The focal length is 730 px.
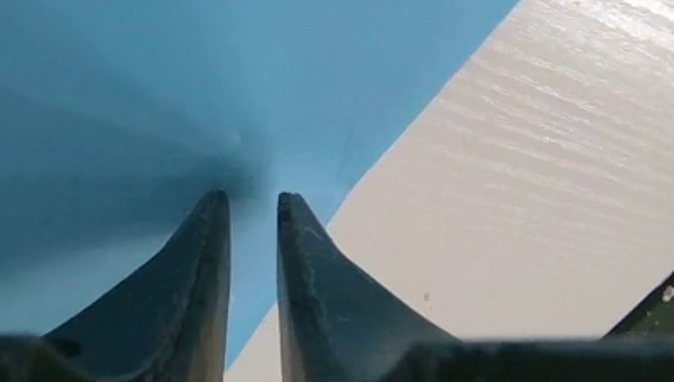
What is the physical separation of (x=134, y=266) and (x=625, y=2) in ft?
0.397

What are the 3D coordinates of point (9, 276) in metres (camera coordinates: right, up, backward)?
(-0.070, -0.018, -0.150)

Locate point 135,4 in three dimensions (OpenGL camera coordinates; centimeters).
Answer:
(-3.4, 3.2, -11.9)

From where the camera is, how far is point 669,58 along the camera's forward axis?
0.177 m

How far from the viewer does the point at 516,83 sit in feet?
0.546

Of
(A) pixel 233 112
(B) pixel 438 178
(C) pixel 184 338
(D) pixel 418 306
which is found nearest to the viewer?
(C) pixel 184 338

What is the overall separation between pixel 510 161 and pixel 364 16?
64 millimetres

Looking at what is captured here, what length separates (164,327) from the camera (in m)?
0.080

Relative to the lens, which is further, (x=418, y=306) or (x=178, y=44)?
(x=418, y=306)

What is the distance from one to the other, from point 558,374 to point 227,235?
0.098m

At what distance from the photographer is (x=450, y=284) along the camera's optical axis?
211 mm

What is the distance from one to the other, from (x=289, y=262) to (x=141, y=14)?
0.050 metres

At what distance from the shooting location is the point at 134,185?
0.472 feet

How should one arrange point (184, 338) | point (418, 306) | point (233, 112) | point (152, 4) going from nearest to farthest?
point (184, 338)
point (152, 4)
point (233, 112)
point (418, 306)

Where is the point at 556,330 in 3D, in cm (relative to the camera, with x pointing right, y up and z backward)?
(6.9, -4.4, -24.7)

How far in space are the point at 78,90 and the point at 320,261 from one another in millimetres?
56

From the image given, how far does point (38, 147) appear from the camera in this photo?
0.130 meters

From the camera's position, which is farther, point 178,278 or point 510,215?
point 510,215

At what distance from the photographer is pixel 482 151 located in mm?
178

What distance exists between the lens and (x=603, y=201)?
207mm

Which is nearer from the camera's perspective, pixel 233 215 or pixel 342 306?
pixel 342 306

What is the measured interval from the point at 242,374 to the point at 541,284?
0.092 m

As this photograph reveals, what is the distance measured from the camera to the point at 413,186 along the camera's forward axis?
17.8 cm
